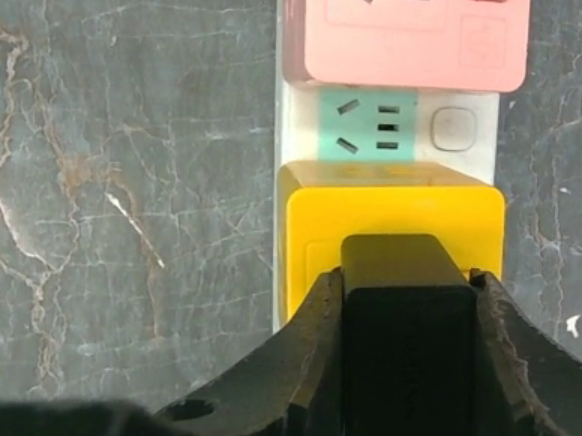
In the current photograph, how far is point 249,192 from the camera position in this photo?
253mm

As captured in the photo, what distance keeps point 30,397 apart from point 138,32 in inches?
5.44

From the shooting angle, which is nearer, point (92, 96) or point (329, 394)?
point (329, 394)

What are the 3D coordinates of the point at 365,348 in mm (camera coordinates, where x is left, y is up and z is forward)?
(-14, -24, 121)

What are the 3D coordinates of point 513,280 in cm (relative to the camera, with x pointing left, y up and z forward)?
(-9.7, -2.8, 27.2)

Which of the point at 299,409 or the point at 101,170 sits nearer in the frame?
the point at 299,409

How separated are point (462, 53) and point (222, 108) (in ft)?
0.36

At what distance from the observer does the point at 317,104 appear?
21.7 cm

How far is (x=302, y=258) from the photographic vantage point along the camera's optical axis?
16.8cm

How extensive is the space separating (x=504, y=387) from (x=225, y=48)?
18.6 centimetres

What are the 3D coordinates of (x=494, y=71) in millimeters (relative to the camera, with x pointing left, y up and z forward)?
(-53, 39, 162)

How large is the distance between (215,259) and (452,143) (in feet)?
0.33

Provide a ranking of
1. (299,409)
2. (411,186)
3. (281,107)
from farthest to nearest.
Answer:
(281,107) > (411,186) > (299,409)

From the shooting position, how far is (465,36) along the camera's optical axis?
0.16 meters

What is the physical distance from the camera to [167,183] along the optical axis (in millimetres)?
249

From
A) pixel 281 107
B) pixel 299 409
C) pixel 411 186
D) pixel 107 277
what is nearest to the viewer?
pixel 299 409

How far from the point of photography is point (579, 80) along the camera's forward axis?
0.26 m

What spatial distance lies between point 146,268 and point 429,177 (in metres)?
0.12

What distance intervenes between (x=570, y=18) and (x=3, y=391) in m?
0.26

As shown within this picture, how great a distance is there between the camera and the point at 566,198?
26.7cm

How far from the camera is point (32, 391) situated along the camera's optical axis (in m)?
0.26

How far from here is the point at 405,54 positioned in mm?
160

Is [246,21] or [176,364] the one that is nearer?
[246,21]
